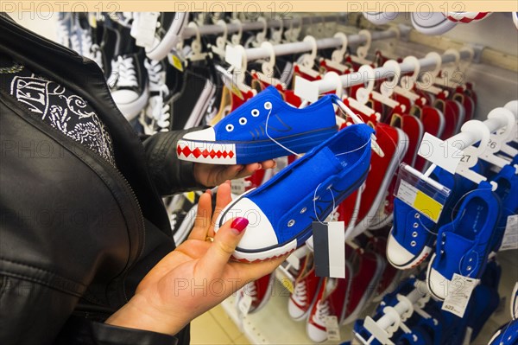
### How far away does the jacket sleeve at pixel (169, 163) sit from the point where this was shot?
0.635 m

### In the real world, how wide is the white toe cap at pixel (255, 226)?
0.058 m

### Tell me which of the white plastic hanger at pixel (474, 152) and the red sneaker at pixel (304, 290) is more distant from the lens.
The red sneaker

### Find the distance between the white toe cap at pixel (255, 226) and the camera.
0.547 m

